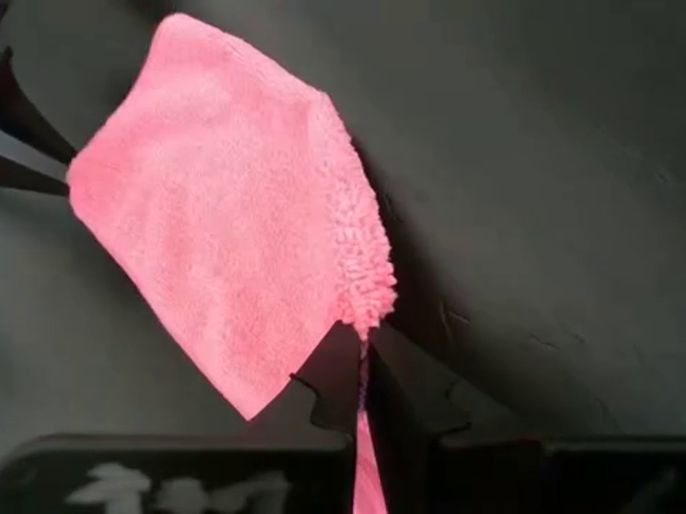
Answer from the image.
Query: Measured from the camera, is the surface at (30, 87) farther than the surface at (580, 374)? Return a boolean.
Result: true
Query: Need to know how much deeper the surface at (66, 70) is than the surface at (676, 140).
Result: 5.8 in
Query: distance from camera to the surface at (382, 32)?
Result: 9.8 in
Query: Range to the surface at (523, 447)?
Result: 1.6 in
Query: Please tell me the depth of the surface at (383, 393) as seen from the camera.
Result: 3.3 in
